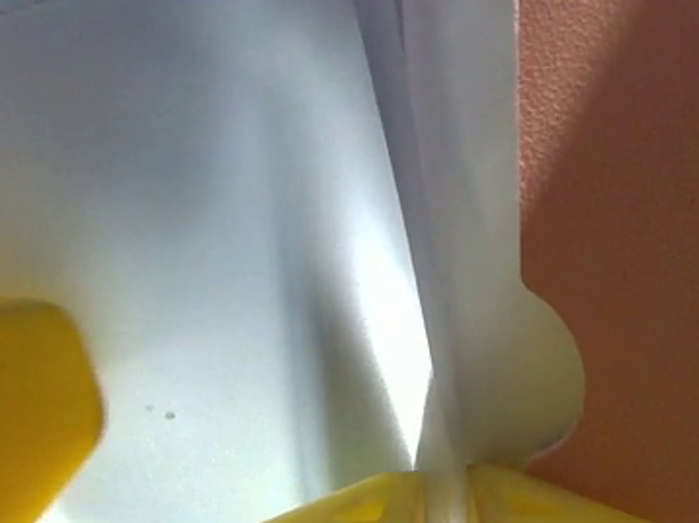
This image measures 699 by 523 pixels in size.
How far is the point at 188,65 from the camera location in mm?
91

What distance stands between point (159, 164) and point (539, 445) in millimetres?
59

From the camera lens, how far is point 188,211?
100 millimetres

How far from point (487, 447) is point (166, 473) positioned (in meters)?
0.050

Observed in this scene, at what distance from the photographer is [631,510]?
0.289 feet

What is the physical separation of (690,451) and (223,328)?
2.37 inches

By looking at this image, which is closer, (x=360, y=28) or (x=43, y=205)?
(x=360, y=28)

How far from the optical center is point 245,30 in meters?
0.087

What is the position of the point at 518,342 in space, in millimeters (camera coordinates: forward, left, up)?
(88, -20, -9)

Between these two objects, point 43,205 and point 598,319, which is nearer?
point 598,319

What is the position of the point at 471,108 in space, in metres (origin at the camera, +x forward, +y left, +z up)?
(0.081, -0.013, 0.017)

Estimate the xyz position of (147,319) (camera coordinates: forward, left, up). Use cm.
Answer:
(10.8, 2.7, -0.8)

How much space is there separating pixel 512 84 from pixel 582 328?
2.8cm

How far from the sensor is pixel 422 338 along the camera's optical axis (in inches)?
3.70

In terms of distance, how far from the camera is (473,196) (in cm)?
8.5

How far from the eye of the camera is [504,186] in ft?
0.271

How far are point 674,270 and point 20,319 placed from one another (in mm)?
64

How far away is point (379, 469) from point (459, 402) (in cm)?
1.6

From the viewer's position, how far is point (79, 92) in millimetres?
97

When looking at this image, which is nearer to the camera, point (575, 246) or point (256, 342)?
point (575, 246)

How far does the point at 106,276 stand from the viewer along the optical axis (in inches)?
4.21
